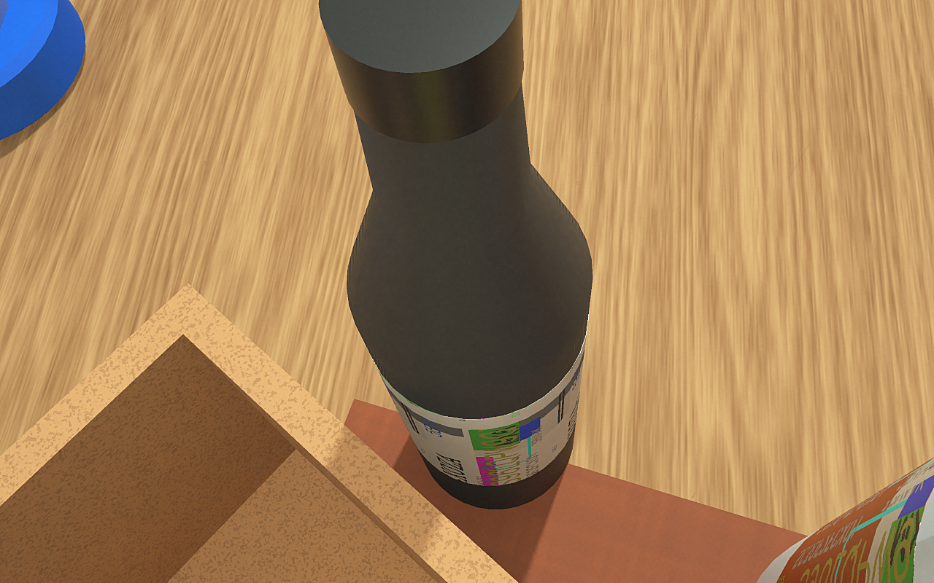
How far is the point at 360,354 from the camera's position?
13.97 inches

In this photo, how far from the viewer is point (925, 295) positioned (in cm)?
34.7

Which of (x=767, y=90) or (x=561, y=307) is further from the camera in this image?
(x=767, y=90)

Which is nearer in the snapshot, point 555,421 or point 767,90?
point 555,421

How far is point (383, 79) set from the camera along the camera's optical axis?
0.124 metres

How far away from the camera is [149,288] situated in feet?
1.233

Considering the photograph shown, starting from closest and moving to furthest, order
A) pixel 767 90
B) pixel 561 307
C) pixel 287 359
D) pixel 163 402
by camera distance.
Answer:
pixel 561 307 → pixel 163 402 → pixel 287 359 → pixel 767 90

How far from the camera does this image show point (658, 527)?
31.6 cm

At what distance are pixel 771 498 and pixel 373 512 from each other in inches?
6.89

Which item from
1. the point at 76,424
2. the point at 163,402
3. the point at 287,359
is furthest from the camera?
the point at 287,359

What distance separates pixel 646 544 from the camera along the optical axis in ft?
1.030

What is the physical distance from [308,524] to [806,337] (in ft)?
0.674

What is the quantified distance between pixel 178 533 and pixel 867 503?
0.219 metres

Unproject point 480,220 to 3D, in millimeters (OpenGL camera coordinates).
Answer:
(2, 13, -160)

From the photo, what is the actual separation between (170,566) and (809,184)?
0.297m

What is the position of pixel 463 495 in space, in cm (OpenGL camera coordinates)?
(-0.1, -7.3, -31.2)

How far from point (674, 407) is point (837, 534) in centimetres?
11.4

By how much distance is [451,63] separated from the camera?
0.122 metres

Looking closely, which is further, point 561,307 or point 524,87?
point 524,87

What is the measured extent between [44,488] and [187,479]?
62mm

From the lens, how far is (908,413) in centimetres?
32.7

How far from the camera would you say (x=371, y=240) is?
183 mm

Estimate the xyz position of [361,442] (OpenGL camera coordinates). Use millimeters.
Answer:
(-26, -37, -214)
